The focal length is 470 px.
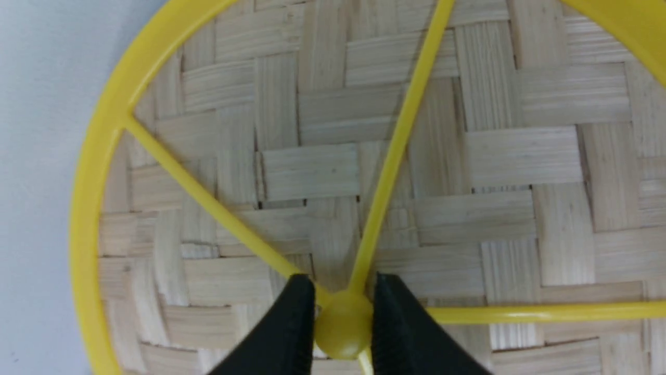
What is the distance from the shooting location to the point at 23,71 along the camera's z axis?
0.524 feet

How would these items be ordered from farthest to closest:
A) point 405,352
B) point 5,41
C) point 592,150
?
point 5,41 > point 592,150 > point 405,352

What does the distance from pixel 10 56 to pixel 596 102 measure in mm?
175

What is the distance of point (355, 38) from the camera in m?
0.13

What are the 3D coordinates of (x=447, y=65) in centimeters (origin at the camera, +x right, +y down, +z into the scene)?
(2.9, -3.3, 12.3)

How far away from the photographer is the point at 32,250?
7.47 inches

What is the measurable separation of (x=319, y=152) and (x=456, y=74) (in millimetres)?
42

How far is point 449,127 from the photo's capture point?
0.12 metres

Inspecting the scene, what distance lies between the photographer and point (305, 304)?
9.9 cm

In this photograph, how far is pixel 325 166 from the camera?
0.13 metres

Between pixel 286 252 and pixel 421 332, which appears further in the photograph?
pixel 286 252

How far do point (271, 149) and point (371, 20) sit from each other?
0.146 ft

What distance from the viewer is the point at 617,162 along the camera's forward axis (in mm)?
113

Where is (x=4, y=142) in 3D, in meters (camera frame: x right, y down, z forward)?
(-0.117, -0.018, 0.167)

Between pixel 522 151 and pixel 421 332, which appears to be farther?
pixel 522 151

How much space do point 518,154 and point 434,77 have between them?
29 mm

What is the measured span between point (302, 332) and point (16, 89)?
0.456 feet

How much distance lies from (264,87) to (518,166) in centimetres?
7.2

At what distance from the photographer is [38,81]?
166 millimetres

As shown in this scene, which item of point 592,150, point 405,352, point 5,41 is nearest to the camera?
point 405,352

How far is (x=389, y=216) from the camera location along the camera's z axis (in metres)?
0.13

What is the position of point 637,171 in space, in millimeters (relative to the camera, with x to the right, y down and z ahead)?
(72, -5, 113)
